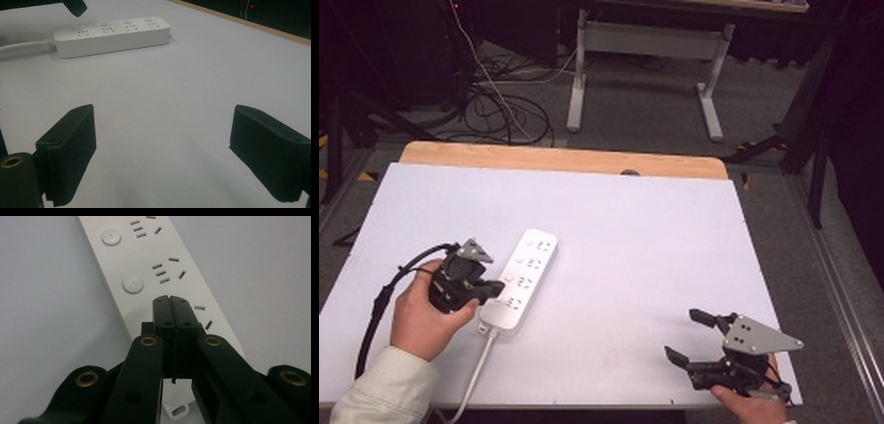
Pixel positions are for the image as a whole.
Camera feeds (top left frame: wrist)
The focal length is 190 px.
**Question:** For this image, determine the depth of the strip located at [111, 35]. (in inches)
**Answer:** That's 12.1 inches.

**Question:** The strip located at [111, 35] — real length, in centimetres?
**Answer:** 19.2 centimetres, roughly.

